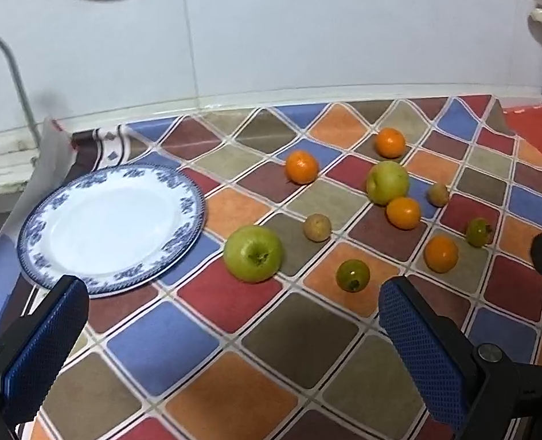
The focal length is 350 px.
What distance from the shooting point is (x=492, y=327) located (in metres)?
0.257

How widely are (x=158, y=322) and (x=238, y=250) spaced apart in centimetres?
9.2

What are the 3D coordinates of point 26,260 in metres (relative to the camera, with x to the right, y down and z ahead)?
(-0.253, 0.050, 0.305)

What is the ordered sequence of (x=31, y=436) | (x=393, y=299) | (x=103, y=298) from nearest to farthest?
1. (x=393, y=299)
2. (x=31, y=436)
3. (x=103, y=298)

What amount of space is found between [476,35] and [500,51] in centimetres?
7.4

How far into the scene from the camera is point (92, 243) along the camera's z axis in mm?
343

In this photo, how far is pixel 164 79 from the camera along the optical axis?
0.465 meters

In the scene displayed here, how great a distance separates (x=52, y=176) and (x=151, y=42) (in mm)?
233

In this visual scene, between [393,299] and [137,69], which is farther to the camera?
[137,69]

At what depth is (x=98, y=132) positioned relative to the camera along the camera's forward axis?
0.464m

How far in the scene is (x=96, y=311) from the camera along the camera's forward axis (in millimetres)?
279

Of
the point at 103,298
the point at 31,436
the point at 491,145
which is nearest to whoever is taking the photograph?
the point at 31,436

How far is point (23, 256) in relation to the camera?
1.006ft

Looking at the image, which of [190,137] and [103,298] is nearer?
[103,298]

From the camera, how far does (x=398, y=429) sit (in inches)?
8.01

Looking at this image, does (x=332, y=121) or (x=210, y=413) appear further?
(x=332, y=121)

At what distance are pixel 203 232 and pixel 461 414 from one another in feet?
1.053

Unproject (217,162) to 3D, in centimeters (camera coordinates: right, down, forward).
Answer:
(-7.1, -7.7, 46.4)

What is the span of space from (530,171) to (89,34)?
685 mm

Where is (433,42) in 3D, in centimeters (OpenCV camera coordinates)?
(27.9, -28.1, 48.6)

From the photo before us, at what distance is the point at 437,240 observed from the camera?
0.309m

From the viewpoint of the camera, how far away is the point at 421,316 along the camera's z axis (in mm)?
87

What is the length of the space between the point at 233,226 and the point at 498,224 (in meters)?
0.308
